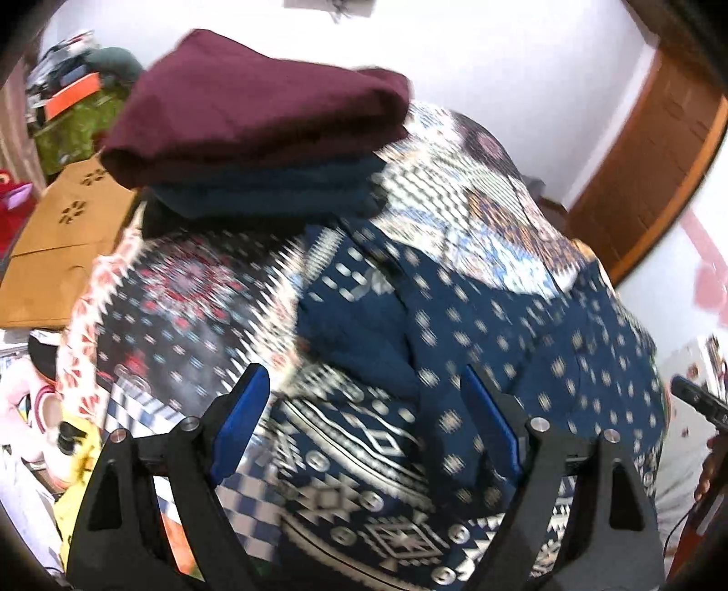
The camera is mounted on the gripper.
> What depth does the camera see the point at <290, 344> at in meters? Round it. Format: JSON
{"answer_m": 0.23}
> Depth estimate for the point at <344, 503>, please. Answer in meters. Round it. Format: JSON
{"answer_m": 0.13}
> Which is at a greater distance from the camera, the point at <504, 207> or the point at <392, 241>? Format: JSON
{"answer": "point at <504, 207>"}
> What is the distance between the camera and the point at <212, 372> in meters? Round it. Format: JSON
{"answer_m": 0.19}
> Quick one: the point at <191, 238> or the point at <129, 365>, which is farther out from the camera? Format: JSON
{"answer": "point at <191, 238>"}
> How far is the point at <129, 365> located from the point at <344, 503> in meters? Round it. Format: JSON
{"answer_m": 0.18}
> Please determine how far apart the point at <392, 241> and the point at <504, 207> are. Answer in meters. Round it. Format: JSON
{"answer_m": 0.36}
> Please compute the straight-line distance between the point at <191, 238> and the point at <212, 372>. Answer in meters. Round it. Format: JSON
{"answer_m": 0.14}
